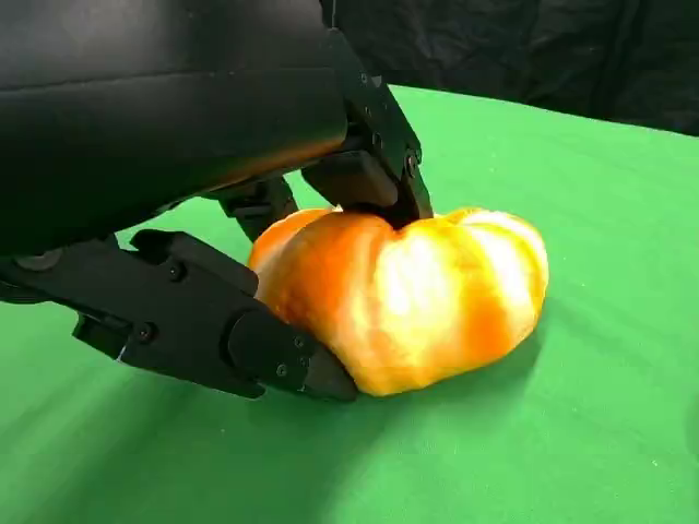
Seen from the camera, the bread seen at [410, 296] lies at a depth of 0.123 metres.
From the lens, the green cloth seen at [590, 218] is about 0.240 metres away.
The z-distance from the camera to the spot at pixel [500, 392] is 0.143 metres.
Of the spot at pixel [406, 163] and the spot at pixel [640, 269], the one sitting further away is the spot at pixel [640, 269].
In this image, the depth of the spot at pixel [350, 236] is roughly 0.123 metres.
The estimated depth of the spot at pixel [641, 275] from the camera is 0.196 metres.
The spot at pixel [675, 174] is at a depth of 0.288 metres.
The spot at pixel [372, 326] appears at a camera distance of 0.121 metres.
